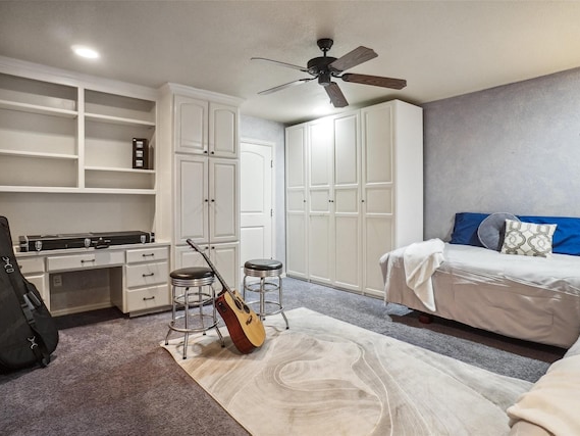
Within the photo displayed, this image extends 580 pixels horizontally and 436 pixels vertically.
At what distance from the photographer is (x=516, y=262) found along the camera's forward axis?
9.30 feet

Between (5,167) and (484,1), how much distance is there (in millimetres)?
3880

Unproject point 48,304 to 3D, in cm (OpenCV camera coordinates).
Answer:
(-194, 70, 295)

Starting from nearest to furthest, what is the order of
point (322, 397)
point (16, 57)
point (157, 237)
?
point (322, 397), point (16, 57), point (157, 237)

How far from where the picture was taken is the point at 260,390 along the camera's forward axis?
2.13 metres

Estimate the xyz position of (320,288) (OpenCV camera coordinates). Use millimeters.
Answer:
(389, 895, 4630)

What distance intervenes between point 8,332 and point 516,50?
4136 millimetres

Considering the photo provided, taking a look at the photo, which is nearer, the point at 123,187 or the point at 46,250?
the point at 46,250

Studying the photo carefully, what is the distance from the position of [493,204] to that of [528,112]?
94 centimetres

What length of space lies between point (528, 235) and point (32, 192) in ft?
14.6

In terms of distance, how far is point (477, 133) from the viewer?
3.88 meters

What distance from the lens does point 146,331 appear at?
10.2 ft

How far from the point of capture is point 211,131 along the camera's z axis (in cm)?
390

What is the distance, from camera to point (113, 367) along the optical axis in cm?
245

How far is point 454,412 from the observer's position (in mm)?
1885

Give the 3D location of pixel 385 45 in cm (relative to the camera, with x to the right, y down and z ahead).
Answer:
(73, -131, 277)

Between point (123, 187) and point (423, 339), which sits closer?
point (423, 339)

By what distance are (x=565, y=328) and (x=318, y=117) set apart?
360cm

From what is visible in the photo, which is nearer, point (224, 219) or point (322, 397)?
point (322, 397)

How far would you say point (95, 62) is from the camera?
307 centimetres

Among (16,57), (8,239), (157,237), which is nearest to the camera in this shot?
(8,239)

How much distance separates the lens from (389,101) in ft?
13.2

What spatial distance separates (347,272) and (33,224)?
3.33 meters
